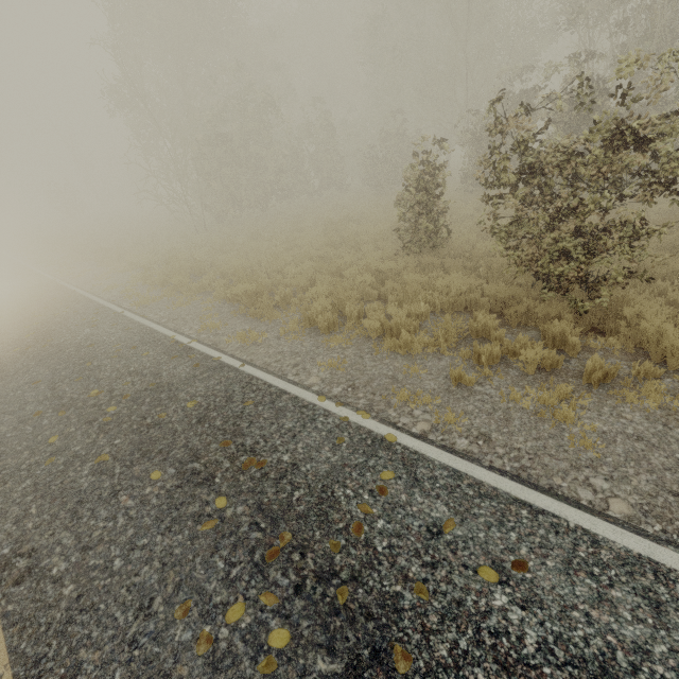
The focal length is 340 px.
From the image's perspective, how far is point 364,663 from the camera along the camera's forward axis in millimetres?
2266

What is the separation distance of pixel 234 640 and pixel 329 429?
222 cm

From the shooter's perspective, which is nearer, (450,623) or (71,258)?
(450,623)

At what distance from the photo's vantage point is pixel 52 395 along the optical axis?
5.90m

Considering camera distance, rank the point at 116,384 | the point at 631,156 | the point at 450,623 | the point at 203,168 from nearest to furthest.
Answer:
1. the point at 450,623
2. the point at 631,156
3. the point at 116,384
4. the point at 203,168

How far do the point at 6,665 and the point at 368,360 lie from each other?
195 inches

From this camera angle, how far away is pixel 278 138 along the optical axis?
24656 millimetres

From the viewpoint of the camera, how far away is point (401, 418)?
4.53m

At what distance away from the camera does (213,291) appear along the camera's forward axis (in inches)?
414

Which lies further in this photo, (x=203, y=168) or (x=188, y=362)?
(x=203, y=168)

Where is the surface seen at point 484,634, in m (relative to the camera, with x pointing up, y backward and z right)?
(-2.02, -2.32, 0.99)

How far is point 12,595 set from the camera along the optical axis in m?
2.97

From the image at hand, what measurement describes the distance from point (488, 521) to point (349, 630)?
4.81 feet

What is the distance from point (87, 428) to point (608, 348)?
312 inches

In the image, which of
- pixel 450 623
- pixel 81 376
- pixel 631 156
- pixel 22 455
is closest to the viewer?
pixel 450 623

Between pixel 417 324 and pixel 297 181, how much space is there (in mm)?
20018

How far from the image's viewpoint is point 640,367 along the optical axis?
4.63 m

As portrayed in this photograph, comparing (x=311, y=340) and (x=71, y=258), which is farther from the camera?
(x=71, y=258)

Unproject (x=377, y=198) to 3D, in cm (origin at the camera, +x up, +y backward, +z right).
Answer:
(851, -2056, 228)

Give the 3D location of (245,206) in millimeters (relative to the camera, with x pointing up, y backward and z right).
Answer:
(7844, -20000, -5531)

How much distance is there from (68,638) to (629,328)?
763 cm

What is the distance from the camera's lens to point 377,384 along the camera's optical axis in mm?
5273
